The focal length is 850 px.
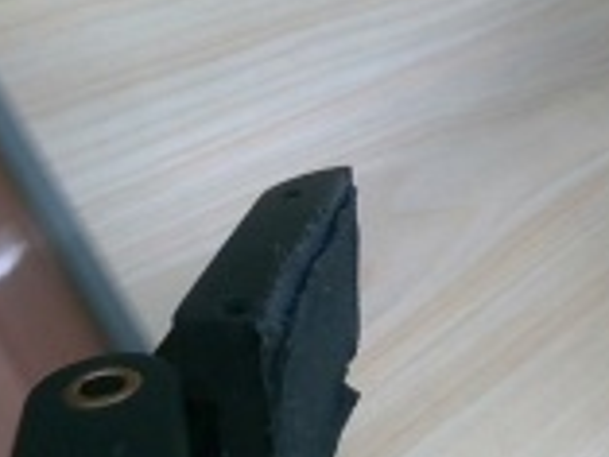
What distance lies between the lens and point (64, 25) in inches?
10.23

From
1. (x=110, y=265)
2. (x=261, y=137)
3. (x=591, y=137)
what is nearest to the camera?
(x=110, y=265)

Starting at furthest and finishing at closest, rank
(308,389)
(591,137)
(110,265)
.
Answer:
(591,137)
(110,265)
(308,389)

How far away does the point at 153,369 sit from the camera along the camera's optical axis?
0.237 feet

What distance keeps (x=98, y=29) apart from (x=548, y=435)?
17.8 centimetres

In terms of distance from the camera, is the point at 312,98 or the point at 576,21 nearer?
the point at 312,98

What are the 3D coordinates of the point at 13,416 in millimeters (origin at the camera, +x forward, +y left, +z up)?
(214, 64, -42)

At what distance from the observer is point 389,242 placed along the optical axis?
25.7cm

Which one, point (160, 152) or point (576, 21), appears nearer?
point (160, 152)

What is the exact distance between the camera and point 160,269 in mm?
238

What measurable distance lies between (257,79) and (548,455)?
14.4 cm

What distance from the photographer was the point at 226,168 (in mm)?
254

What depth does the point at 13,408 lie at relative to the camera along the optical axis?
0.21 metres

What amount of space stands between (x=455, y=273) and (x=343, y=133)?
0.06m

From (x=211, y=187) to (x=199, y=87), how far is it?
0.109 feet

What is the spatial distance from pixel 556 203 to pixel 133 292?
5.37 inches

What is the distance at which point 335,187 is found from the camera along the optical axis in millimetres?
95

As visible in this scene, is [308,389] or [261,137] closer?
[308,389]

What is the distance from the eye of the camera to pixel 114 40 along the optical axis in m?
0.26

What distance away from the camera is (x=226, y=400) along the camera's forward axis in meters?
0.07

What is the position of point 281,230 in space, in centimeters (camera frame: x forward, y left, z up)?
(8.8, 0.2, 0.0)

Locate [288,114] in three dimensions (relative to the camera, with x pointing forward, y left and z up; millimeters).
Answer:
(266, 4, 35)

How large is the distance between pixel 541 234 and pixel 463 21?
84 mm
